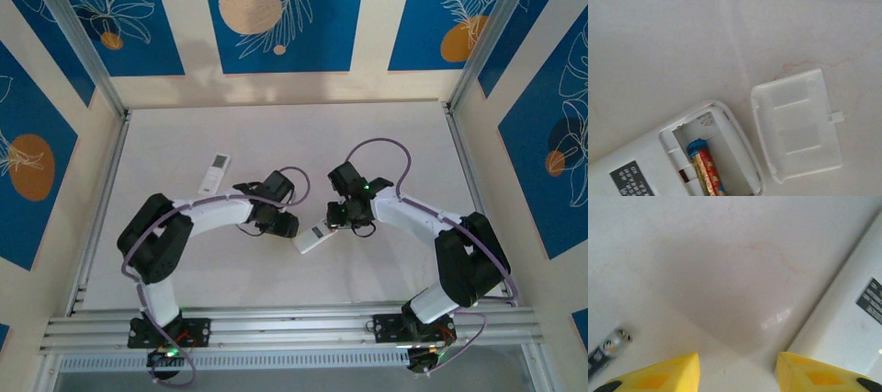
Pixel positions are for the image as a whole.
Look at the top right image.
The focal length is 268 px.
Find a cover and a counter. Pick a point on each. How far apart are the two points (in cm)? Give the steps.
Cover: at (796, 124), depth ≈ 13.0 cm
Counter: at (619, 28), depth ≈ 13.7 cm
Gap in the image plane ≈ 10.2 cm
Depth gap = 13.7 - 13.0 = 0.7 cm
Straight-line distance = √(gap in the image plane² + depth gap²) = √(10.2² + 0.7²) = 10.2 cm
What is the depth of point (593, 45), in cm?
14.1
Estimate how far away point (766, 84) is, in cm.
12.8
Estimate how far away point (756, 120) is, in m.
0.133
